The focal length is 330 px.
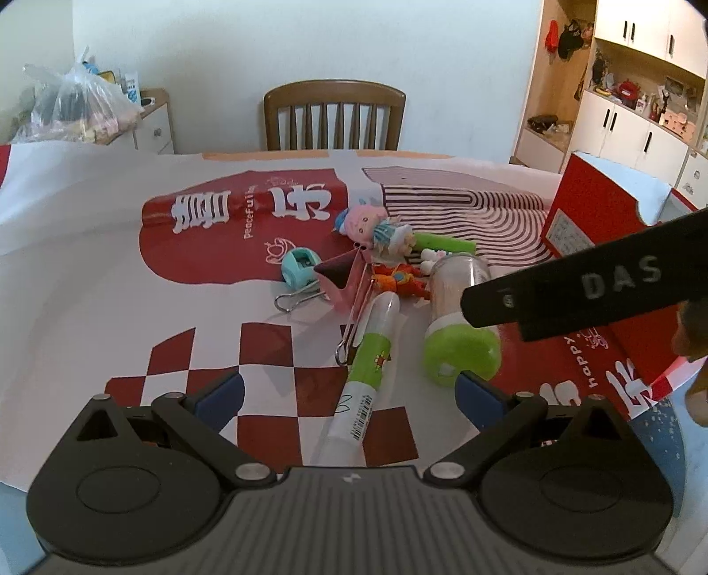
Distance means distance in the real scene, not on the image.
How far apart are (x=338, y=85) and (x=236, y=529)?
1.11 metres

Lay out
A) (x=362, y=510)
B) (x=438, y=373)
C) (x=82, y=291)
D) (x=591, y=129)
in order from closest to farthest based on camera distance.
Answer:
(x=362, y=510)
(x=438, y=373)
(x=82, y=291)
(x=591, y=129)

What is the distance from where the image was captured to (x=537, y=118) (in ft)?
7.78

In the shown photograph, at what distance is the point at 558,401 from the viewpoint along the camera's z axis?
0.591 ft

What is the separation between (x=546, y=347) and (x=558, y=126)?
10.020 feet

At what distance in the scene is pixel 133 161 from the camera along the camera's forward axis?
1.403ft

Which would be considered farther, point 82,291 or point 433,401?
point 82,291

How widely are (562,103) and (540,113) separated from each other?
25.5cm

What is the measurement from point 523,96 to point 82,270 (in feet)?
4.73

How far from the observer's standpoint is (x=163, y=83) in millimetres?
784

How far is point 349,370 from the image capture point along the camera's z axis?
0.648 feet

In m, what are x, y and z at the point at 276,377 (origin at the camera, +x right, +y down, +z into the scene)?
(-0.043, 0.048, 0.187)

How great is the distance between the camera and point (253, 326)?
0.694 feet

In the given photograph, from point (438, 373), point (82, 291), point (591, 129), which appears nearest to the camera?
point (438, 373)

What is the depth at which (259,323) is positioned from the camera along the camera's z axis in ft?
0.70

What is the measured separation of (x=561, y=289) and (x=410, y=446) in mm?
123

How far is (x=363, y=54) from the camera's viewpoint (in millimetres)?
859

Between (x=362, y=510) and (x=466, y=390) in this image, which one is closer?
(x=362, y=510)

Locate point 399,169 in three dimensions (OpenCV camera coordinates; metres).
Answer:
(0.065, -0.170, 0.422)

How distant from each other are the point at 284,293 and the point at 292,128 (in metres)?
0.91

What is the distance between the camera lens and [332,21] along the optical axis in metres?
0.77

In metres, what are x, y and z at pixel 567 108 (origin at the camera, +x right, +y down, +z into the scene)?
(1.971, -1.698, 2.175)

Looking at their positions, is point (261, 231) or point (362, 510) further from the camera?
point (261, 231)
